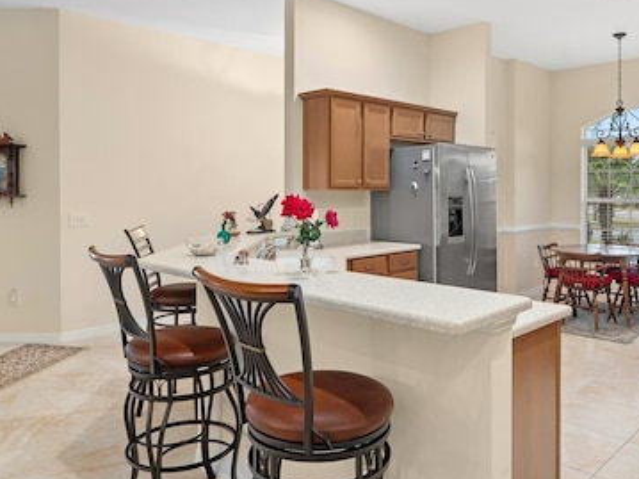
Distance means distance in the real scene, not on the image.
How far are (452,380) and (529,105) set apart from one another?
6115mm

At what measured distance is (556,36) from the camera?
18.7 ft

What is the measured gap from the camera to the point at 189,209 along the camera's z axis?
5939 millimetres

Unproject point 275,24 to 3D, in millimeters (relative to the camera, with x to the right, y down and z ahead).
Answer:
(-429, -2088, 5190)

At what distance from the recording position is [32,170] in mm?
5028

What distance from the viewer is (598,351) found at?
476 cm

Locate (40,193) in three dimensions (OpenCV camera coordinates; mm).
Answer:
(-2503, -432, 5048)

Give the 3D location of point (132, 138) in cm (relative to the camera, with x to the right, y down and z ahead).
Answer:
(-183, -101, 543)

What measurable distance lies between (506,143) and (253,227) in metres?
3.52

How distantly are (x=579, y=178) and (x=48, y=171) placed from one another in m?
6.28

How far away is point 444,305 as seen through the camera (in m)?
1.67

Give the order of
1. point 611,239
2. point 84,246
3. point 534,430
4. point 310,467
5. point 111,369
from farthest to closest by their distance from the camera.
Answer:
point 611,239, point 84,246, point 111,369, point 310,467, point 534,430

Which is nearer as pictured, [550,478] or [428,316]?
[428,316]

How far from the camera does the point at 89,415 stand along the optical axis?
3.60 m

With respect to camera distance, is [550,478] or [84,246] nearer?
[550,478]

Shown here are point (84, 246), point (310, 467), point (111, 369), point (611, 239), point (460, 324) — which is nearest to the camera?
point (460, 324)

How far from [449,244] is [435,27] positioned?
226cm

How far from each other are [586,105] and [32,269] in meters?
6.71

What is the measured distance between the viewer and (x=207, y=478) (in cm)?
282

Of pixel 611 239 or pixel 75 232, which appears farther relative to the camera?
pixel 611 239

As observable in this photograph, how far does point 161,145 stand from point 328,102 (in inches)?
83.2

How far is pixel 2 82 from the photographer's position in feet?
16.3

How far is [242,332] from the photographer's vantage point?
5.49 feet
